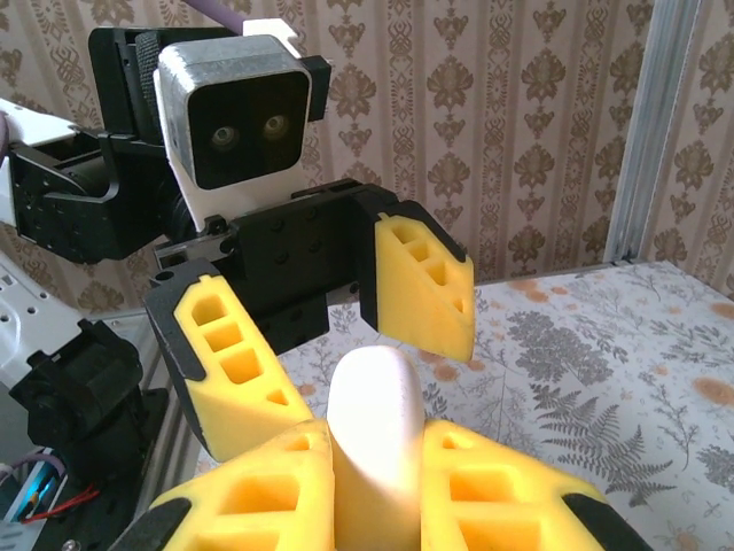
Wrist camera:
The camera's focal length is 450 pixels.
distance to the point at x=335, y=131 minus distance to the point at x=49, y=145: 38 centimeters
sensor-to-point at x=176, y=409 distance: 51 centimeters
the point at x=112, y=393 z distance from camera: 38 centimeters
closer one (the point at x=680, y=380, the point at x=668, y=231): the point at x=680, y=380
